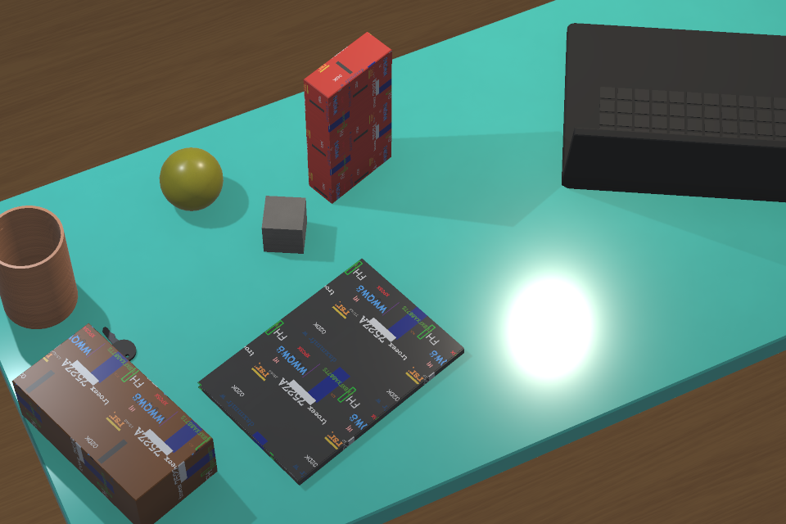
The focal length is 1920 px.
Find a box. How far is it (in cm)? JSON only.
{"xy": [115, 426], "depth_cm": 180.9}
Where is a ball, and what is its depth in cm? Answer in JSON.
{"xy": [191, 178], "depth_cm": 198.6}
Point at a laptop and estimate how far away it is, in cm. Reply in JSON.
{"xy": [678, 101], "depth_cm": 211.0}
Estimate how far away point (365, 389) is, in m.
1.90
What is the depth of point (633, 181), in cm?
200.8
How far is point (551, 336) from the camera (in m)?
1.95
